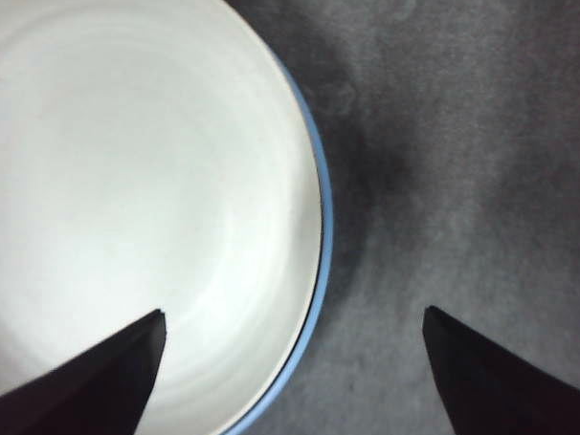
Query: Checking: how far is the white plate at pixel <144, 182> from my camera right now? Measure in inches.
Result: Roughly 7.7 in
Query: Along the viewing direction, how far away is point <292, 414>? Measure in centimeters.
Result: Roughly 18.2 cm
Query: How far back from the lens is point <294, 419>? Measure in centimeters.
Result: Roughly 18.2 cm
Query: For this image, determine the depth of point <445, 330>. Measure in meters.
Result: Roughly 0.105 m
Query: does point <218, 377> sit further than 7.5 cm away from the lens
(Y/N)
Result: Y
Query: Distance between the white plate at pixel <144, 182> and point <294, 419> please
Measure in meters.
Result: Roughly 0.122 m
